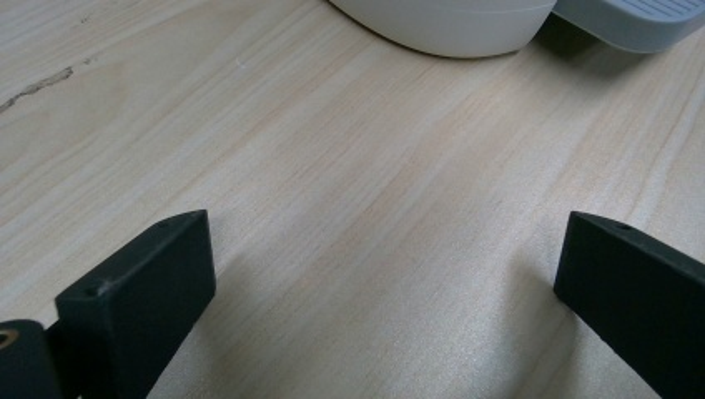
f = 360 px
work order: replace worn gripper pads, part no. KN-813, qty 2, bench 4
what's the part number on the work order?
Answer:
KN-813
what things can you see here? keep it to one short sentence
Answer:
a rounded off-white object, a grey ridged piece beside it, and two black gripper fingers.
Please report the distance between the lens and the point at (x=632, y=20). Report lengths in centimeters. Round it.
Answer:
11 cm
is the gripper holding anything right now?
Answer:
no, it's empty
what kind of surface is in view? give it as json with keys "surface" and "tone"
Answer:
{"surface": "wood-grain tabletop", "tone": "light"}
